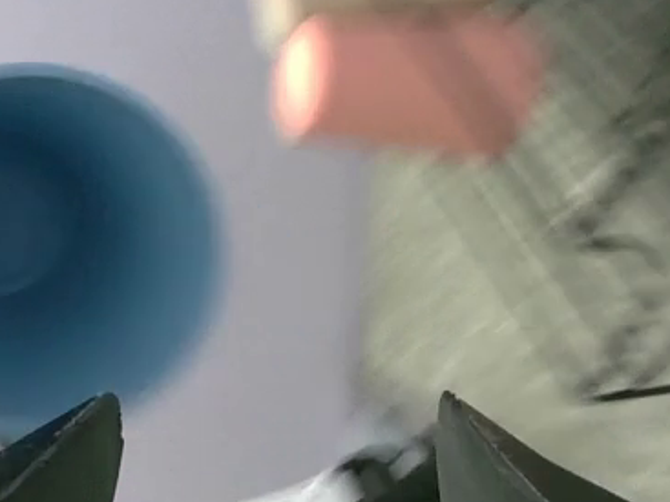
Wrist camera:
Is the blue cup to the right of the fingers? True or false? False.
Is 0.098 metres forward too far, in the sense that the gripper's fingertips would go past the blue cup? True or false? True.
